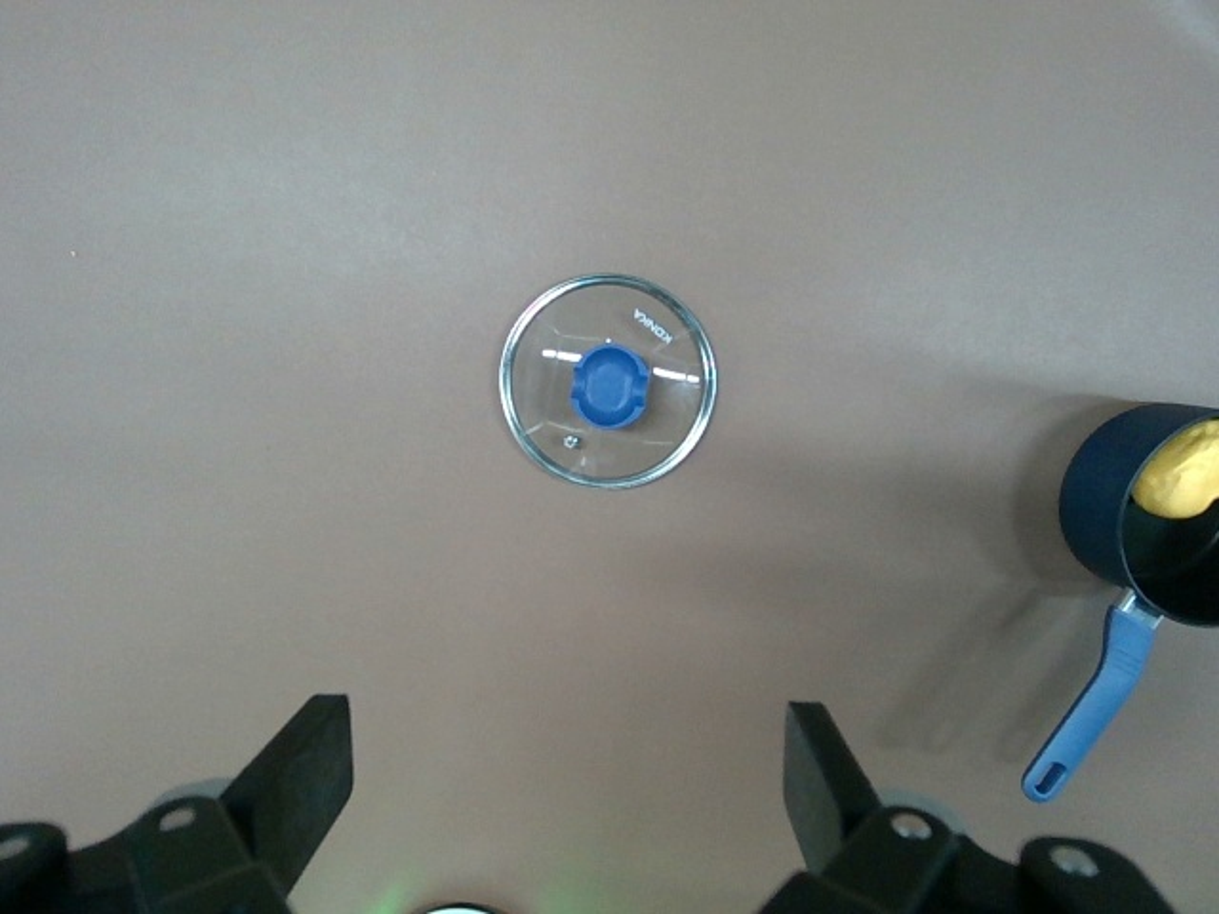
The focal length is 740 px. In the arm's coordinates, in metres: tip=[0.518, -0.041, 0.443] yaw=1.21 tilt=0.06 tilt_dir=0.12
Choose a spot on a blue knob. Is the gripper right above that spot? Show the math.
Blue knob: at (612, 376)
Spot straight below the gripper: (588, 465)
Gap right in the image ≈ 0.021 m
Gap up in the image ≈ 0.073 m
Image right, in the arm's axes = (cos(yaw), sin(yaw)) = (cos(1.21), sin(1.21)) = (0.353, 0.936)
Image up, in the arm's axes = (-sin(yaw), cos(yaw)) = (-0.936, 0.353)
Move = gap right × image right + gap up × image up = 0.021 × (0.353, 0.936) + 0.073 × (-0.936, 0.353) = (-0.061, 0.045) m
Goal = tip + move = (0.518, -0.041) + (-0.061, 0.045) = (0.457, 0.004) m
Length of the move = √((-0.061)² + 0.045²) = 0.076 m
Lined up (within 0.02 m)? 0.076 ≥ 0.02, so no
